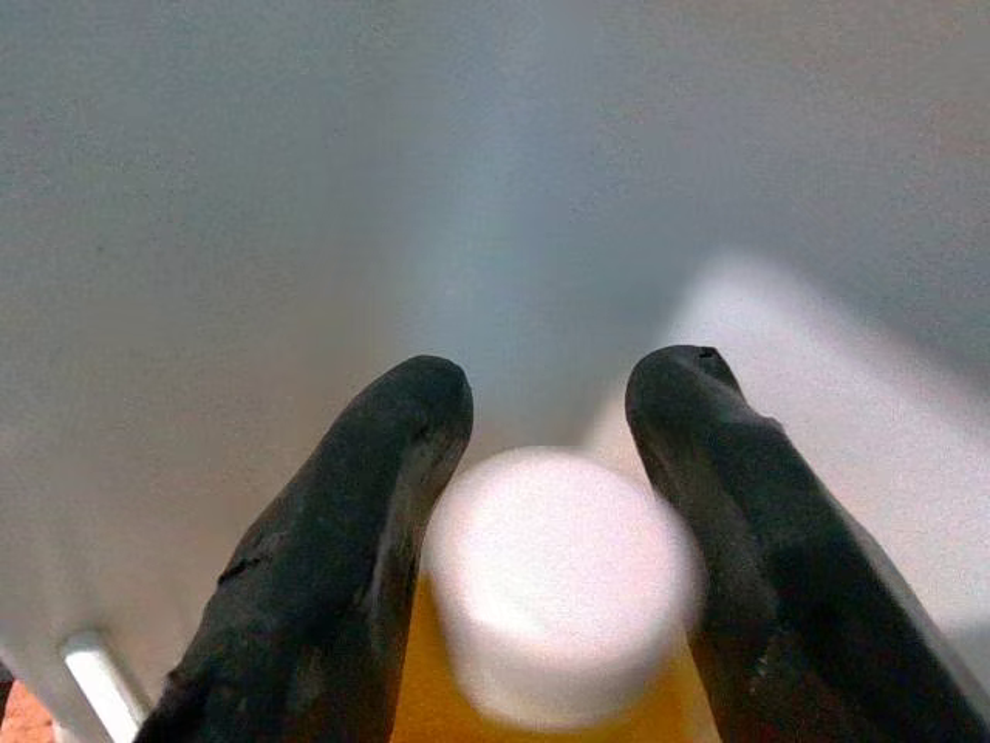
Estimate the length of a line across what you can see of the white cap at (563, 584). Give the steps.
Physical size ≈ 3.0 cm
Opposite edges: (441, 616), (695, 550)
Size in the image = √((695 - 441)² + (616 - 550)²) = 262 px
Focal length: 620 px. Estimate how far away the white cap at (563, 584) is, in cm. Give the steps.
Depth = focal length · physical size / size in the image = 620 · 3.0 / 262 = 7.1 cm
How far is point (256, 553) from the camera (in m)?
0.06
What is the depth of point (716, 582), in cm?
6.6
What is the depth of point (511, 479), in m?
0.08
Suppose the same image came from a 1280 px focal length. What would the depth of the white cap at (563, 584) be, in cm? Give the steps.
Depth = focal length · physical size / size in the image = 1280 · 3.0 / 262 = 14.7 cm
